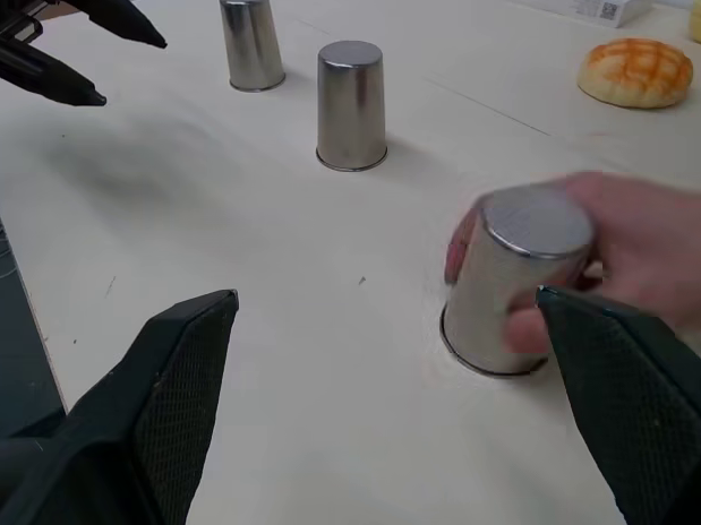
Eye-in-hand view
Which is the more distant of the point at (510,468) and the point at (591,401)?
point at (510,468)
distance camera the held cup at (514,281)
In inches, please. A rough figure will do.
7
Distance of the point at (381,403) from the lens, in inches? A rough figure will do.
8
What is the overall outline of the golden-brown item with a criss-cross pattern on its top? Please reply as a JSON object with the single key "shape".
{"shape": "rounded dome"}
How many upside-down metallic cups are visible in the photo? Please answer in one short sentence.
There are three upside-down metallic cups visible.
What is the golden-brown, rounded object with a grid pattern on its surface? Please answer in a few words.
A bread bun, or a replica of one
